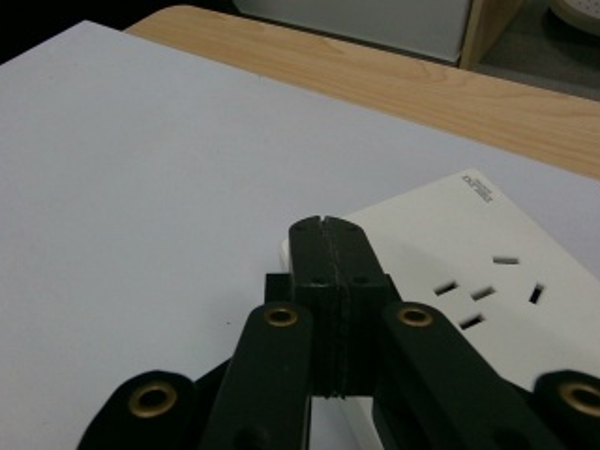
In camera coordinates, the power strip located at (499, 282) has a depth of 0.13 meters.
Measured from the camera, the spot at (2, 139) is 0.25 meters away.
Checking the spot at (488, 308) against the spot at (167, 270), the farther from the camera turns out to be the spot at (167, 270).
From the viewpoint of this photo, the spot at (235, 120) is 0.24 meters away.
